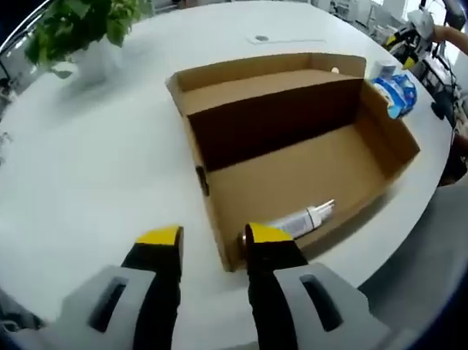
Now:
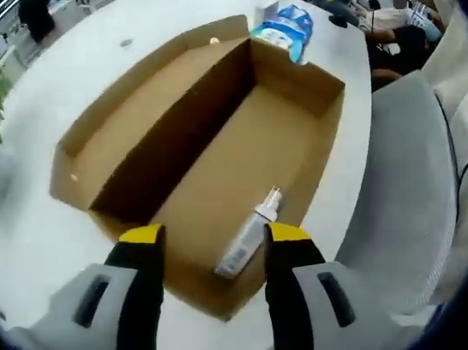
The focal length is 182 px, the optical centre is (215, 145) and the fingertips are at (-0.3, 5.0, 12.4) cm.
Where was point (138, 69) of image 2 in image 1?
[266, 60]
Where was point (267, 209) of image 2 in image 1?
[317, 214]
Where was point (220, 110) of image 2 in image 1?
[315, 124]
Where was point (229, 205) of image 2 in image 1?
[287, 195]
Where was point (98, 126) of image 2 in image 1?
[214, 81]
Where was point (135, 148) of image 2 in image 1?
[239, 102]
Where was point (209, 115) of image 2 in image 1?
[306, 120]
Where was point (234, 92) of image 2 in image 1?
[331, 118]
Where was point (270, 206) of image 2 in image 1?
[320, 213]
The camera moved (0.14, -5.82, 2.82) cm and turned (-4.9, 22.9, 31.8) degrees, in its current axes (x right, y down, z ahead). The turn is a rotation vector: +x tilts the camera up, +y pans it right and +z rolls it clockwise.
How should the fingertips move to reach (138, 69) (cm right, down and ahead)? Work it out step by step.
Match in image 1: (266, 60)
Lens distortion: too large to triangulate
Depth ≈ 26.9 cm
Right of the camera ≈ -13.0 cm
Down from the camera ≈ -12.9 cm
Offset = (right, down, depth) - fingertips = (-13.0, -12.9, 26.9) - (-0.3, 5.0, 12.4) = (-12.7, -17.9, 14.5) cm
Would closing now pinch that exact spot? no
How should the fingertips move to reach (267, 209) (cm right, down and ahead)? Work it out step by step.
Match in image 1: (317, 214)
Lens distortion: too large to triangulate
Depth ≈ 18.3 cm
Right of the camera ≈ 5.7 cm
Down from the camera ≈ 6.9 cm
Offset = (right, down, depth) - fingertips = (5.7, 6.9, 18.3) - (-0.3, 5.0, 12.4) = (6.0, 1.9, 5.9) cm
Would closing now pinch that exact spot? no
